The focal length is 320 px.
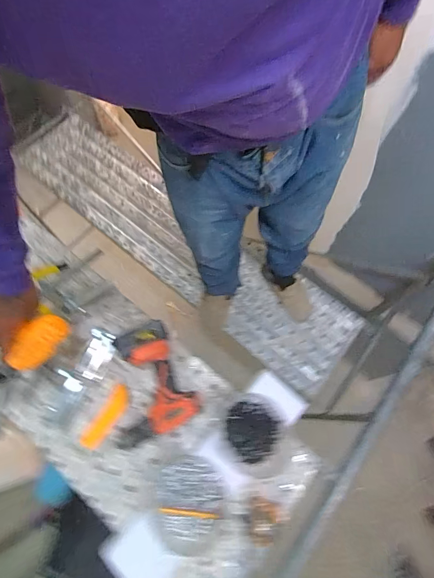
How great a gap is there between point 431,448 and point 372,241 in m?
1.690

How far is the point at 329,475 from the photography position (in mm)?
734

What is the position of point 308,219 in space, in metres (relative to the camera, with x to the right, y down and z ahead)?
(0.223, -0.170, 0.790)

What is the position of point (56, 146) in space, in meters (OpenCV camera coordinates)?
(-0.793, -0.703, 1.600)

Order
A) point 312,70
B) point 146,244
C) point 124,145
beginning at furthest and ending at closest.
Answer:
point 124,145 > point 146,244 > point 312,70

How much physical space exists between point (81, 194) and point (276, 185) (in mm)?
1209

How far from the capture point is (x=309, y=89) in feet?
1.162

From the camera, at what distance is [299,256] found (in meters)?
1.051

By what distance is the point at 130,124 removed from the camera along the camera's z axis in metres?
1.639

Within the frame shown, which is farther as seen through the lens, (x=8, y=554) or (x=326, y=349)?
(x=8, y=554)

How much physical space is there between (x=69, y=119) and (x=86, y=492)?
171.5cm

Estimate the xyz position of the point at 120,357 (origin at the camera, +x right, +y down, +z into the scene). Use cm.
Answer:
(-23.7, 16.9, 79.2)

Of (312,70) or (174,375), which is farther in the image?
(174,375)

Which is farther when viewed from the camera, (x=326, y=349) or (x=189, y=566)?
(x=326, y=349)

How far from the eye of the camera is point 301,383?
119.3 centimetres

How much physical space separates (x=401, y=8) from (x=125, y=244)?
46.64 inches

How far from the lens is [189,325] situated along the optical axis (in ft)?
8.744

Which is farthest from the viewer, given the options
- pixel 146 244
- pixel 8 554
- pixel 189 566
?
pixel 8 554

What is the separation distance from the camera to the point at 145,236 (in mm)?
1418

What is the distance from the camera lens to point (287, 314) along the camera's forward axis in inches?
50.03

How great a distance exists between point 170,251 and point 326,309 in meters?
0.685

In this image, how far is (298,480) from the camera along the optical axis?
2.301ft

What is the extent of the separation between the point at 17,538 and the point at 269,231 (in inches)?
87.62
